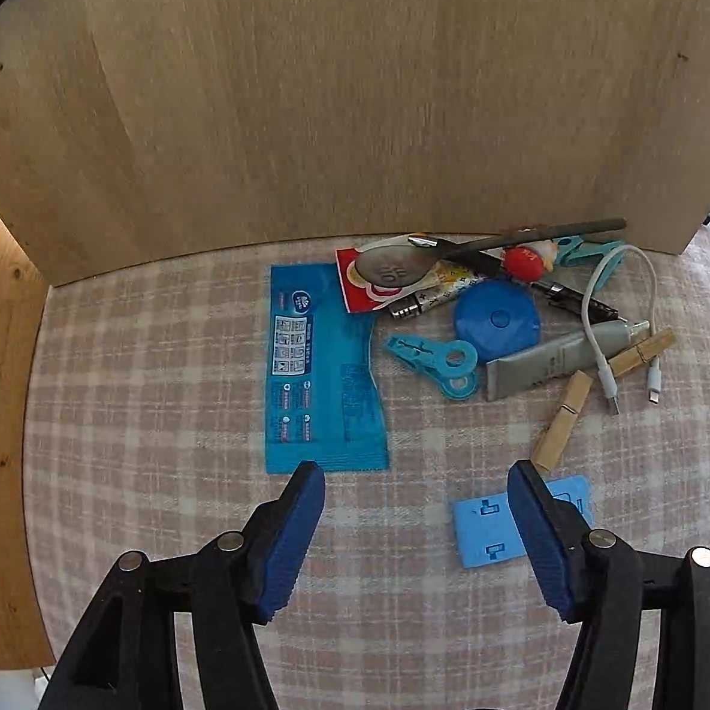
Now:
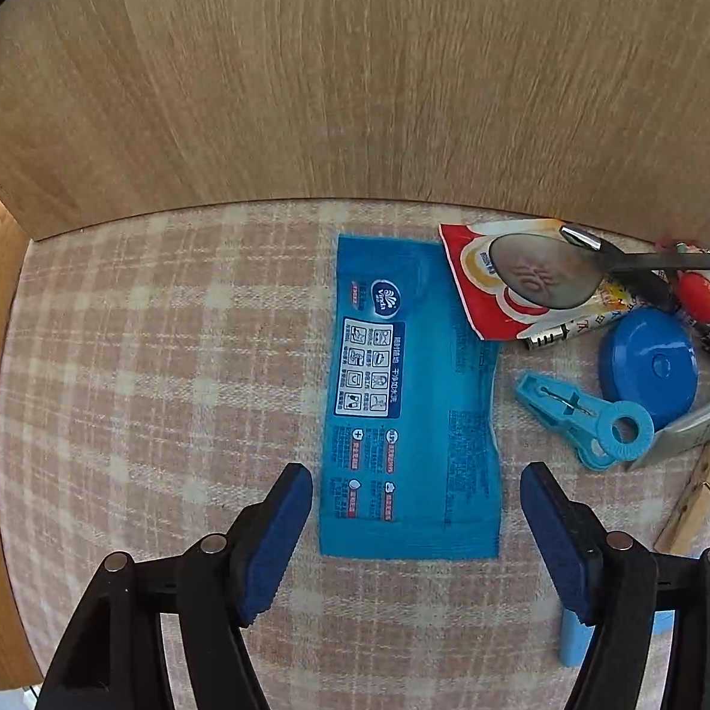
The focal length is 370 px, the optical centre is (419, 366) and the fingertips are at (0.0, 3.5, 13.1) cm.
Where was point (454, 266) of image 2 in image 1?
[341, 274]
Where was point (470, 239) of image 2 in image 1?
[356, 256]
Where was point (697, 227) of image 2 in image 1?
[542, 214]
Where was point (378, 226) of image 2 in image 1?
[298, 257]
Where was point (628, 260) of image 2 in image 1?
[459, 247]
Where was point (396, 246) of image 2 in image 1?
[308, 268]
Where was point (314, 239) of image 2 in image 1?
[257, 271]
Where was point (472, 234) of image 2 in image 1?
[357, 253]
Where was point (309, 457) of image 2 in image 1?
[258, 407]
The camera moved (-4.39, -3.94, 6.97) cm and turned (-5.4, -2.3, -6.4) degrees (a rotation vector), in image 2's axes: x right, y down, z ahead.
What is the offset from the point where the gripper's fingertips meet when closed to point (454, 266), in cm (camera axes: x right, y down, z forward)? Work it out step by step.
Same point in image 1: (341, 274)
Lens distortion: small
With the camera's turn undone = (341, 274) rotated by (5.4, 2.3, 6.4) degrees = (367, 229)
Parallax in x = 367 − 454 = -87 px
Pixels from centre = 367 − 419 = -52 px
Depth = (focal length × move right − pixels from centre × move ahead) ÷ parallax = (370 × (-4.39) − (-52) × 6.97) ÷ (-87) = (-1624.3 − (-362.44)) ÷ (-87) = -1261.86 ÷ (-87) = 14.5 cm
Right of the camera = (x − centre x) × depth ÷ focal length = (454 − 419) × 14.5 ÷ 370 = 1.4 cm
Down from the camera = (y − centre y) × depth ÷ focal length = (266 − 366) × 14.5 ÷ 370 = -3.9 cm
From the fingertips = (right, down, depth) − fingertips = (1.4, -3.9, 14.5) − (0.0, 3.5, 13.1) = (1.4, -7.4, 1.4) cm
Would closing now pinch that exact spot? no
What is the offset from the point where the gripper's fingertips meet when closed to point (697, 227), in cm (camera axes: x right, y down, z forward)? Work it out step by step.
Same point in image 1: (542, 214)
Lens distortion: too large to triangulate
Depth ≈ 13.8 cm
Right of the camera ≈ 14.1 cm
Down from the camera ≈ -7.0 cm
From the fingertips = (right, down, depth) − fingertips = (14.1, -7.0, 13.8) − (0.0, 3.5, 13.1) = (14.1, -10.5, 0.7) cm
Would closing now pinch that exact spot? no
